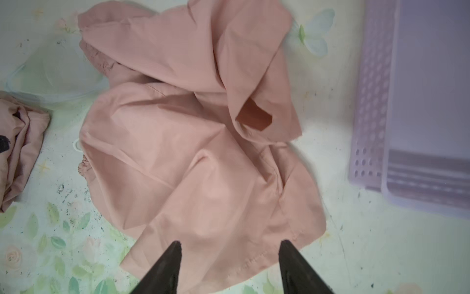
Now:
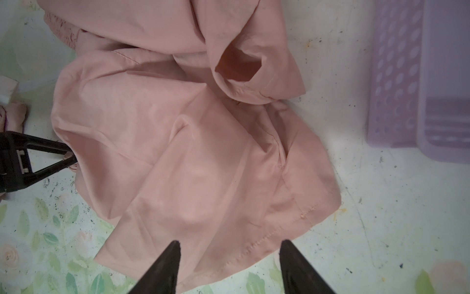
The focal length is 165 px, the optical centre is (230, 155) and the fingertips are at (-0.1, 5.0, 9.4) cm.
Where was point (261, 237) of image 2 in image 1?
[258, 253]
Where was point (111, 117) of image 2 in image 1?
[137, 139]
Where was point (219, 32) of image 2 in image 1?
[238, 86]
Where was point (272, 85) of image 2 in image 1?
[278, 132]
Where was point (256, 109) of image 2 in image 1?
[260, 145]
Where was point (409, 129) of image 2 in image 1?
[377, 178]
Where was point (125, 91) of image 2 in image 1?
[154, 120]
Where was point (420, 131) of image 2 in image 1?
[384, 183]
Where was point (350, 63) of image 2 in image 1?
[337, 115]
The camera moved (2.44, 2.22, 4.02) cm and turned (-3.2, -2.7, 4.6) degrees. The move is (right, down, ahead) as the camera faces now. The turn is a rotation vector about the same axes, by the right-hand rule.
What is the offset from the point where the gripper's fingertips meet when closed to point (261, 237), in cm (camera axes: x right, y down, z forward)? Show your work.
In image 1: (258, 253)
Lens distortion: small
Corrected for the turn = (258, 253) rotated by (3.2, 2.7, -4.6) degrees = (272, 239)
Parallax in x = 272 - 261 = 11 px
Pixels from centre = 272 - 230 = 42 px
Depth = (focal length * move right - pixels from centre * move ahead) / parallax = (165 * 2.44 - 42 * 4.02) / 11 = (402.6 - 168.84) / 11 = 233.76 / 11 = 21.3 cm
Right of the camera ~ 4.0 cm
Down from the camera ~ 9.8 cm
From the fingertips = (right, down, depth) - fingertips = (4.0, 9.8, 21.3) - (-0.1, 5.0, 9.4) = (4.1, 4.8, 11.9) cm
Would the fingertips close on that exact spot? no
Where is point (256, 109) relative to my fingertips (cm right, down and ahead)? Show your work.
In image 1: (260, 145)
Lens distortion: small, but non-square pixels can throw off triangulation
Depth ~ 21.6 cm
Right of the camera ~ 3.4 cm
Down from the camera ~ -5.6 cm
From the fingertips = (right, down, depth) - fingertips = (3.4, -5.6, 21.6) - (-0.1, 5.0, 9.4) = (3.5, -10.6, 12.2) cm
Would the fingertips close on that exact spot? no
